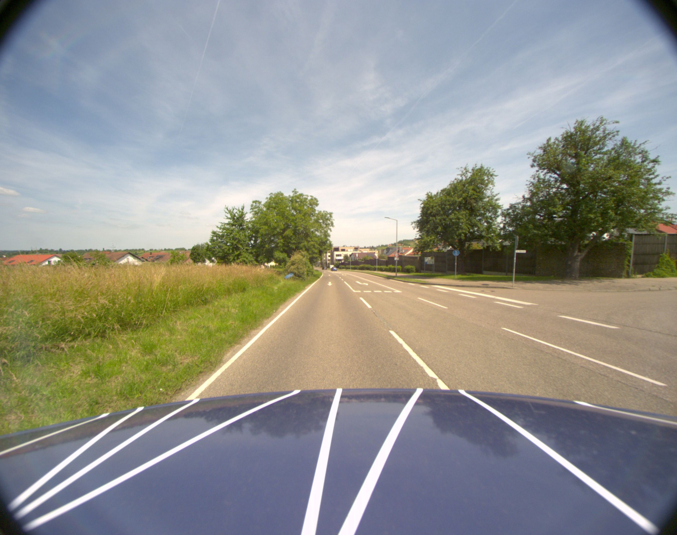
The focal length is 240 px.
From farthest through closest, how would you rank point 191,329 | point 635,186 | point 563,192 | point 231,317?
point 563,192, point 635,186, point 231,317, point 191,329

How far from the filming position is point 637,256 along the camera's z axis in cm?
1766

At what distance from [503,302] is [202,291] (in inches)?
499

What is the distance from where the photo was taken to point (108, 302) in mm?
4250

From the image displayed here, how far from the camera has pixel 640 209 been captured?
13.9m

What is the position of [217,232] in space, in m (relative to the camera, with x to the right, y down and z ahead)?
(-15.99, -4.90, 31.13)

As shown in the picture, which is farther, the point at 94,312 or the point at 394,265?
the point at 394,265

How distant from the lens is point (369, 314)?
8.11 metres

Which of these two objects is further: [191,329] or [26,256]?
[26,256]

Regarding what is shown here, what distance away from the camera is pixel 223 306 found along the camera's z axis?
8021 mm

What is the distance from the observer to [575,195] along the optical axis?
55.8ft

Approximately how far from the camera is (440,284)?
1958 cm

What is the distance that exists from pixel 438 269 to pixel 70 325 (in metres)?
38.0

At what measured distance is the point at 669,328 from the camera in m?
6.69

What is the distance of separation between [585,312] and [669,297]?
8328 millimetres

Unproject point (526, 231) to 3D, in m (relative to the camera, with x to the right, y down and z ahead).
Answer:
(14.28, -2.94, 18.21)

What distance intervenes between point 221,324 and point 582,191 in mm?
21935

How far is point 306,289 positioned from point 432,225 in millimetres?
16892

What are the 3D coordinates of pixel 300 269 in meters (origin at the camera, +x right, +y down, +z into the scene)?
(-3.70, -0.08, 22.48)

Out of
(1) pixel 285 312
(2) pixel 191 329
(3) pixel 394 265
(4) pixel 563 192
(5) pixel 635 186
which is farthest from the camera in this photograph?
(3) pixel 394 265

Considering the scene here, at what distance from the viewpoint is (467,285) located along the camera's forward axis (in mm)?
18542

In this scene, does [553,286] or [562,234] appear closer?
[553,286]

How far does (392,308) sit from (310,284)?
43.7 ft
